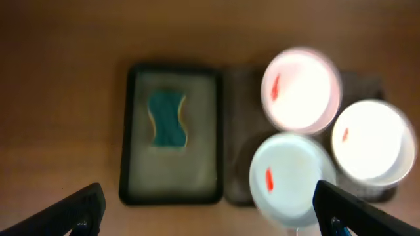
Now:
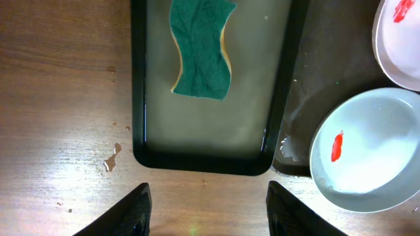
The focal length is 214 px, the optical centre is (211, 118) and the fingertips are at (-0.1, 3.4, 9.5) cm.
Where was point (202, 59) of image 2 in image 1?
[167, 125]
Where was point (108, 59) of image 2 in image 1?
[104, 135]
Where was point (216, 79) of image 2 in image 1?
[177, 137]
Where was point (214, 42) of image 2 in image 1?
[174, 116]
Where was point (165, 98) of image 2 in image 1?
[143, 156]
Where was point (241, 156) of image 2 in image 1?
[202, 194]
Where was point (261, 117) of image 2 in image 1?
[212, 164]
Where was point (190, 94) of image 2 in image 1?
[160, 146]
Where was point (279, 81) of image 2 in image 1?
[218, 138]
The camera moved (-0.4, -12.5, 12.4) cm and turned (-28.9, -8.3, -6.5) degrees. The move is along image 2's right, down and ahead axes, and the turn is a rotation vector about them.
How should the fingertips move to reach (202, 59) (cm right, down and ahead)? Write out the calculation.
Match in image 1: (167, 125)
Lens distortion: small
Corrected for the turn = (167, 125) rotated by (28.9, 8.3, 6.5) degrees = (202, 6)
Disparity in y = 6 − 59 = -53 px
Pixels from centre = 6 − 118 = -112 px
Depth = (focal length × move down − pixels from centre × move ahead) / disparity = (214 × (-12.5) − (-112) × 12.4) / (-53) = (-2675 − (-1388.8)) / (-53) = -1286.2 / (-53) = 24.3 cm
Right of the camera = (x − centre x) × depth / focal length = (202 − 211) × 24.3 / 214 = -1.0 cm
Down from the camera = (y − centre y) × depth / focal length = (59 − 118) × 24.3 / 214 = -6.7 cm
Offset = (right, down, depth) − fingertips = (-1.0, -6.7, 24.3) − (-0.1, 3.4, 9.5) = (-0.9, -10.1, 14.8) cm
Between the fingers? no
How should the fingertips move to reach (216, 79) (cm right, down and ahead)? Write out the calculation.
Match in image 1: (177, 137)
Lens distortion: small
Corrected for the turn = (177, 137) rotated by (28.9, 8.3, 6.5) degrees = (212, 21)
Disparity in y = 21 − 79 = -58 px
Pixels from centre = 21 − 118 = -97 px
Depth = (focal length × move down − pixels from centre × move ahead) / disparity = (214 × (-12.5) − (-97) × 12.4) / (-58) = (-2675 − (-1202.8)) / (-58) = -1472.2 / (-58) = 25.4 cm
Right of the camera = (x − centre x) × depth / focal length = (216 − 211) × 25.4 / 214 = 0.6 cm
Down from the camera = (y − centre y) × depth / focal length = (79 − 118) × 25.4 / 214 = -4.6 cm
Offset = (right, down, depth) − fingertips = (0.6, -4.6, 25.4) − (-0.1, 3.4, 9.5) = (0.7, -8.0, 15.9) cm
Between the fingers? no
